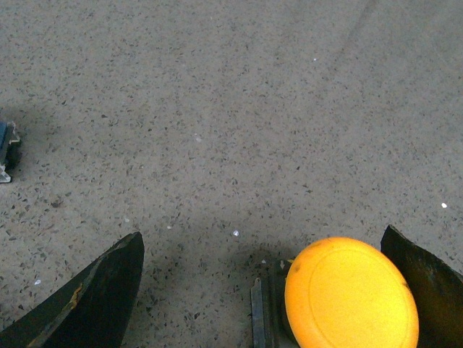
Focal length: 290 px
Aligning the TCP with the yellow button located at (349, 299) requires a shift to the right.
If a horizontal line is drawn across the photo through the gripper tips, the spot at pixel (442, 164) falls above it.
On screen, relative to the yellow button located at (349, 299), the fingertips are higher.
